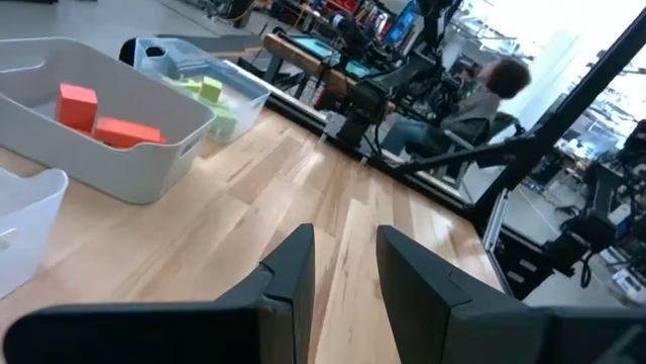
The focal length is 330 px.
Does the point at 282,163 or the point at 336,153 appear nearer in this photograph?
the point at 282,163

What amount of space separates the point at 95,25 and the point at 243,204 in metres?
3.128

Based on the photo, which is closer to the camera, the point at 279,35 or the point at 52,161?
the point at 52,161

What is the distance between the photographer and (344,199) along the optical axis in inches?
22.15

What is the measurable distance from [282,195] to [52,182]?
0.290 metres

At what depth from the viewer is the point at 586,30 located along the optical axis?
356.9 centimetres

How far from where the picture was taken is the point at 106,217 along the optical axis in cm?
30.0

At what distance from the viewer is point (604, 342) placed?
0.037 m

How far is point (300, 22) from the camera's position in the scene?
4.449 m

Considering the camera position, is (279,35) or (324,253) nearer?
(324,253)

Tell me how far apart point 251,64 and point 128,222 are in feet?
7.061

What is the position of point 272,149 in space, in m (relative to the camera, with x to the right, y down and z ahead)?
(-0.095, -0.064, 0.587)

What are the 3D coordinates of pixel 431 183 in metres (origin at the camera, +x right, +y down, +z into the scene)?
(0.260, -0.004, 0.800)

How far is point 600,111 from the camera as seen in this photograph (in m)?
3.741

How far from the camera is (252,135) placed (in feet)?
1.945

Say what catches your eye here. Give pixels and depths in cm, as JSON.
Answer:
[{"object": "orange cube", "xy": [78, 104], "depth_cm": 32.1}, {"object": "flat orange bar", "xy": [127, 131], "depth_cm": 34.3}]

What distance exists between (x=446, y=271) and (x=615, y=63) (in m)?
0.766

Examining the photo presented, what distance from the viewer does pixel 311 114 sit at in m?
0.802
